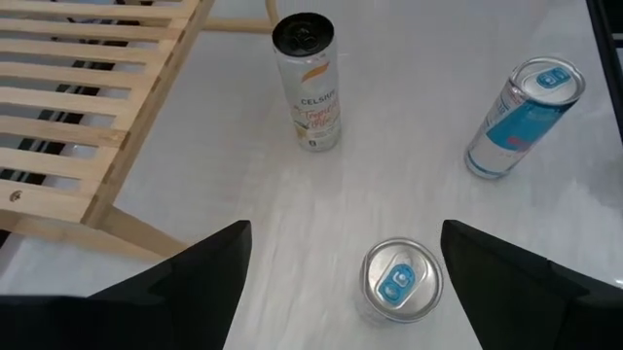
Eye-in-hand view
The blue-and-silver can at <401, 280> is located 106 mm from the end effector's fingertips.
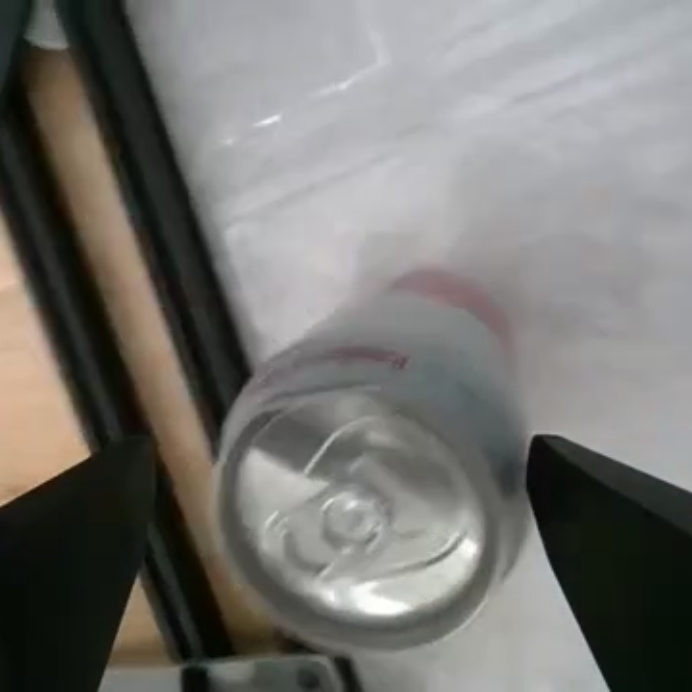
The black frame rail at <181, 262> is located 147 mm from the end effector's fingertips.
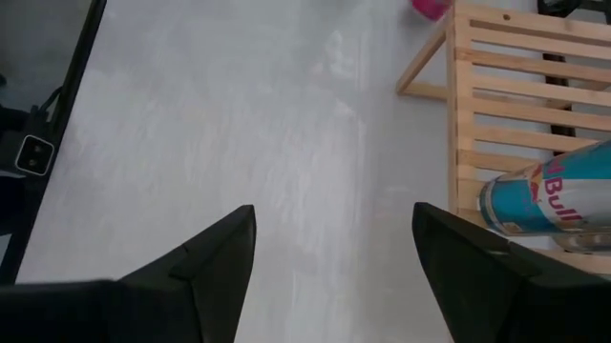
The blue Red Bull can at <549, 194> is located 165 mm from the end effector's fingertips.
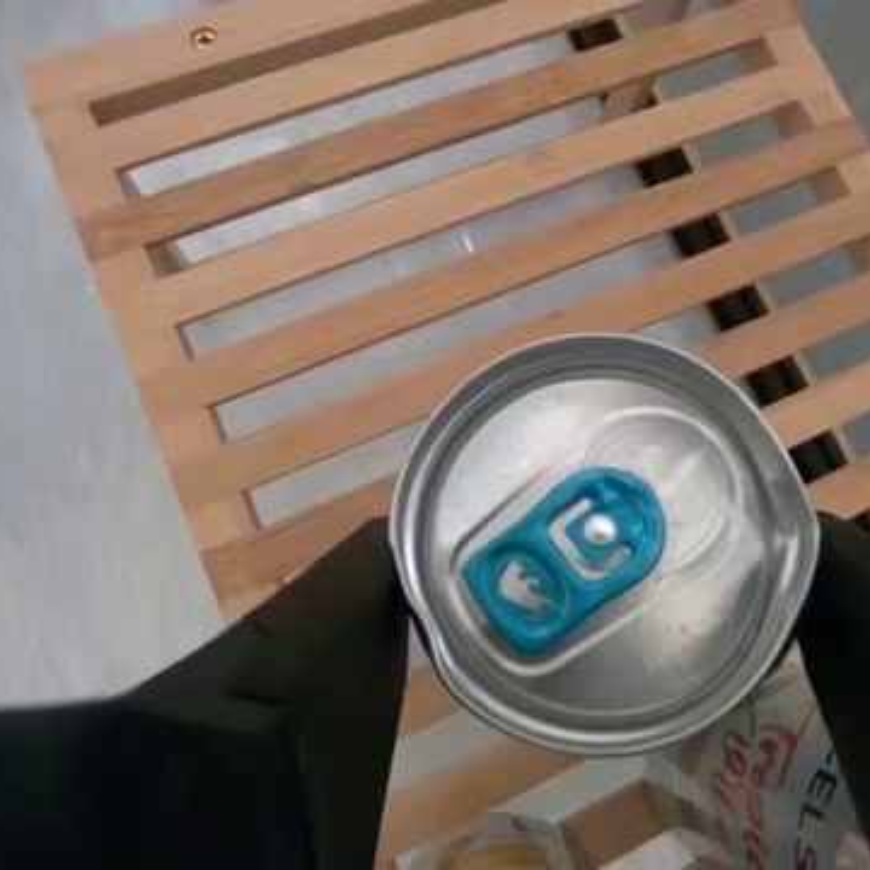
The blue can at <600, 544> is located 16 mm from the end effector's fingertips.
